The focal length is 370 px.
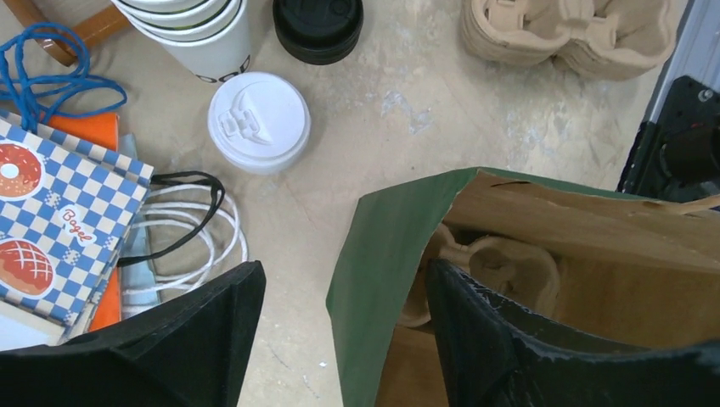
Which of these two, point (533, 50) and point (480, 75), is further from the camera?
point (480, 75)

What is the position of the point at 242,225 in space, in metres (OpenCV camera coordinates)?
(-0.121, 0.019, 0.359)

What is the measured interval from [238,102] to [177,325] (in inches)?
10.82

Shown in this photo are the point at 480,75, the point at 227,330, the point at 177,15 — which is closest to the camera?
the point at 227,330

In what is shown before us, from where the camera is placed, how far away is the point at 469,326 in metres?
0.099

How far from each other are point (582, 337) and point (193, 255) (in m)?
0.347

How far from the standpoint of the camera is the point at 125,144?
339 mm

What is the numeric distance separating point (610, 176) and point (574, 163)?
4.9 cm

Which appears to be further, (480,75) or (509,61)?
(480,75)

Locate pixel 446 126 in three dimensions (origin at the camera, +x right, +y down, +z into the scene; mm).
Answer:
(88, -87, 398)

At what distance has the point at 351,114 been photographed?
1.254ft

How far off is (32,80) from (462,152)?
1.304ft

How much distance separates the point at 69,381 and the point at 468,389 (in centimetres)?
9.1

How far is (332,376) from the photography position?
0.362 meters

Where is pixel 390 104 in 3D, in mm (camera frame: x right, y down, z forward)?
(26, -109, 389)

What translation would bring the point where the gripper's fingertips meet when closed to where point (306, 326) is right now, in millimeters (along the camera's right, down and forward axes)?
(-51, 94, 215)

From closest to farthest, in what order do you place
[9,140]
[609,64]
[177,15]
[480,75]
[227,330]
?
[227,330] → [177,15] → [9,140] → [609,64] → [480,75]

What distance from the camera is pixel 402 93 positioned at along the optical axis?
1.287ft

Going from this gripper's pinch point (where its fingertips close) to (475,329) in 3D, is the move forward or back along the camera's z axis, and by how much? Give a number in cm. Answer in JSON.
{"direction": "back", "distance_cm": 5.3}

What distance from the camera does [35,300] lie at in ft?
0.972

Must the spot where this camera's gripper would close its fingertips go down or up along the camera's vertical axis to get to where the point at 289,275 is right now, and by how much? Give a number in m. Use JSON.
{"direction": "down", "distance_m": 0.044}

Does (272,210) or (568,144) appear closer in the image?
(272,210)

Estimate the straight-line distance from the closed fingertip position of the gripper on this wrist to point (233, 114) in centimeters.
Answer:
22.6

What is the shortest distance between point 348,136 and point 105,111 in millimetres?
221

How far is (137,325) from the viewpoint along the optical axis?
0.081 metres

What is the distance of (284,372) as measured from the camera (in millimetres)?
357

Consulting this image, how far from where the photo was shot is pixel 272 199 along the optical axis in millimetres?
365
